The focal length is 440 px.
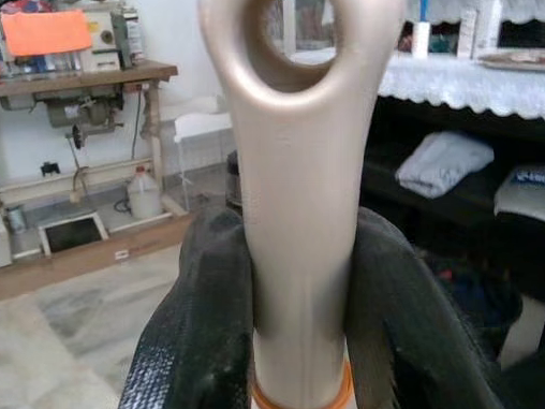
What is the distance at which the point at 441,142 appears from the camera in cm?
123.4

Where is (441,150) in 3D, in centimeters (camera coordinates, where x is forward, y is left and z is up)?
(121.0, -46.3, 14.7)

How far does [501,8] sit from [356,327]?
1380 mm

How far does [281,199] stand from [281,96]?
0.02m

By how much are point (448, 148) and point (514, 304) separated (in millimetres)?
434

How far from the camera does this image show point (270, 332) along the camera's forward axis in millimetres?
88

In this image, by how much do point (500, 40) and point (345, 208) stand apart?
1.49m

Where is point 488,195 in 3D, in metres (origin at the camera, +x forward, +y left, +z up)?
(1.085, -0.531, 0.021)

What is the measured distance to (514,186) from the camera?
41.83 inches

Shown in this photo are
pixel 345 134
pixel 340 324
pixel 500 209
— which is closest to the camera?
pixel 345 134

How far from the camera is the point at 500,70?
1069mm

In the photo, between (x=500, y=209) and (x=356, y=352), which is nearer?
(x=356, y=352)

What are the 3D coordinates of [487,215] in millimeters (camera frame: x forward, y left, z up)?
(1047, -510, -25)

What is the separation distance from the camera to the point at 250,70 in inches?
2.50

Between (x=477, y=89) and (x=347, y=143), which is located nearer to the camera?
(x=347, y=143)

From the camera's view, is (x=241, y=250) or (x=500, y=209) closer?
(x=241, y=250)

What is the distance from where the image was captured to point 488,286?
3.534 ft

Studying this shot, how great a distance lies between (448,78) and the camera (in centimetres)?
115.9

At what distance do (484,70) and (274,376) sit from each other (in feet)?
3.90

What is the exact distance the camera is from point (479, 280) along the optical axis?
1090 millimetres

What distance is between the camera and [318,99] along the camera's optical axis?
0.206 ft

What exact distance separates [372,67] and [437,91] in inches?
48.93

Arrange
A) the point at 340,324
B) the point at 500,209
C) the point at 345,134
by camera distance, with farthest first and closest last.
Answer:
the point at 500,209
the point at 340,324
the point at 345,134
